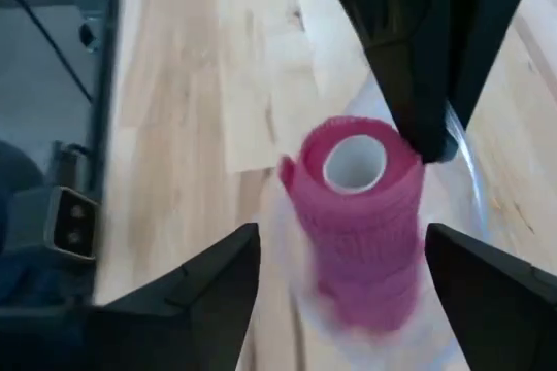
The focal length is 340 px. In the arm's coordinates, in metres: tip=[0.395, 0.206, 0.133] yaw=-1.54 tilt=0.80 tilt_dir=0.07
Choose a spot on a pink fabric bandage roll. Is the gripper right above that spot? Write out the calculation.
Pink fabric bandage roll: pixel (355, 210)
Going straight down, the gripper lands at: (349, 242)
Gap right in the image ≈ 0.001 m
Gap up in the image ≈ 0.003 m
Image right, in the arm's axes = (cos(yaw), sin(yaw)) = (cos(-1.54), sin(-1.54)) = (0.031, -1.000)
Image up, in the arm's axes = (-sin(yaw), cos(yaw)) = (1.000, 0.031)
Move = gap right × image right + gap up × image up = 0.001 × (0.031, -1.000) + 0.003 × (1.000, 0.031) = (0.003, -0.001) m
New position = tip + move = (0.395, 0.206) + (0.003, -0.001) = (0.398, 0.205) m
Distance to move = √(0.003² + (-0.001)²) = 0.003 m
Lined up (within 0.02 m)? 0.003 < 0.02, so yes
